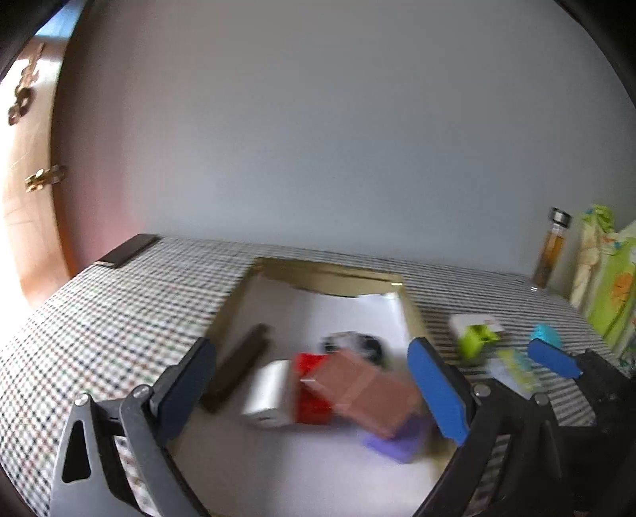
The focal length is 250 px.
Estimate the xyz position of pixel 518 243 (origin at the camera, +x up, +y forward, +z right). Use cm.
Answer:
(7.2, 44.9, 53.2)

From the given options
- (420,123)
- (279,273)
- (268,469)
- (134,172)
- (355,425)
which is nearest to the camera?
(268,469)

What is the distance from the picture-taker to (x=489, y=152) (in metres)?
0.370

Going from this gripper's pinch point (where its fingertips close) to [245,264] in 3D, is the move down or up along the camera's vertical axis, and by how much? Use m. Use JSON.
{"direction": "up", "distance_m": 0.047}

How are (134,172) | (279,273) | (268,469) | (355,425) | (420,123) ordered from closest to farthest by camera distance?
(268,469), (355,425), (279,273), (420,123), (134,172)

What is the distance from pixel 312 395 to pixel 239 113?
483 millimetres

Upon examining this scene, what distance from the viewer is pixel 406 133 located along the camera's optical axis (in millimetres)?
384

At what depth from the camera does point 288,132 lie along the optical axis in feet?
1.326

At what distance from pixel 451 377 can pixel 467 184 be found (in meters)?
0.493

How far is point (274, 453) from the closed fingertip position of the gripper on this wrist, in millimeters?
99

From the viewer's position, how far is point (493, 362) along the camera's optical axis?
0.674 ft

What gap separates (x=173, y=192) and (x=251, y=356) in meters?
0.456

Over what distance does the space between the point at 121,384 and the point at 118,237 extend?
0.559 m

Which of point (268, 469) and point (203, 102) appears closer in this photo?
point (268, 469)

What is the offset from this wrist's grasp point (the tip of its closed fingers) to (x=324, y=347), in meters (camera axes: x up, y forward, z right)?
(-0.036, 0.087, 0.013)

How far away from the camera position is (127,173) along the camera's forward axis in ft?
1.476

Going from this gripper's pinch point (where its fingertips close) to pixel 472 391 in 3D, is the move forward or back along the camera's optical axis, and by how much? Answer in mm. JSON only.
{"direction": "back", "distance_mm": 69}

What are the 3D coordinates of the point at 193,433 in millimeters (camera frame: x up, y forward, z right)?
(-122, 137, -88)

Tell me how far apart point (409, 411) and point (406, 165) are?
1.392ft

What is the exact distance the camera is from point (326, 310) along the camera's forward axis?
298mm

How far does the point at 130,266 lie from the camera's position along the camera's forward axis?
356 mm

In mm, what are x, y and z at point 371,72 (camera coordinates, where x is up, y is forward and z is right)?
(375, 333, 116)

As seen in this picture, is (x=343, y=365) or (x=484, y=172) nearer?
(x=343, y=365)

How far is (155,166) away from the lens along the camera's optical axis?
44.2 centimetres

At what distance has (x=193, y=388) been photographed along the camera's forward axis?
0.077 metres

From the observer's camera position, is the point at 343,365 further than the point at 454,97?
No

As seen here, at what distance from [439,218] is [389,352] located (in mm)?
344
